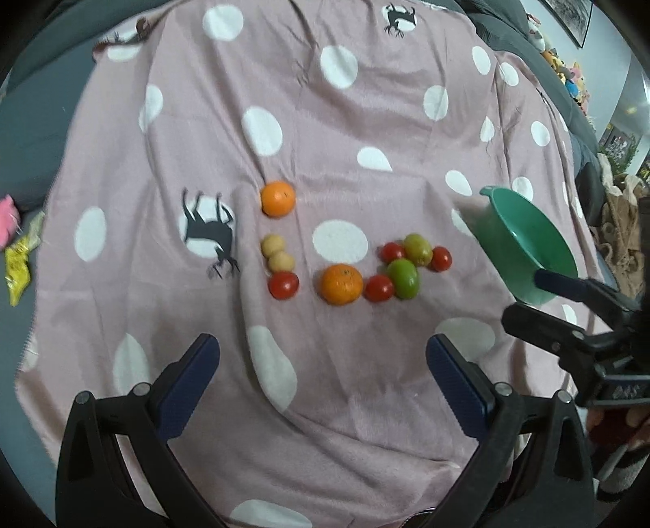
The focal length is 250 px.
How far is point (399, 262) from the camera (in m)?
0.255
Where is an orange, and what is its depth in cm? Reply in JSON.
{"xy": [341, 281], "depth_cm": 22.7}
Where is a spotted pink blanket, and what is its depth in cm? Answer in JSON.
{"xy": [386, 112], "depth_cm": 34.8}
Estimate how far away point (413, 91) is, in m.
0.332
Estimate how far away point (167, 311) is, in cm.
19.8
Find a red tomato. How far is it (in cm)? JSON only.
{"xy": [380, 288], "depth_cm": 24.1}
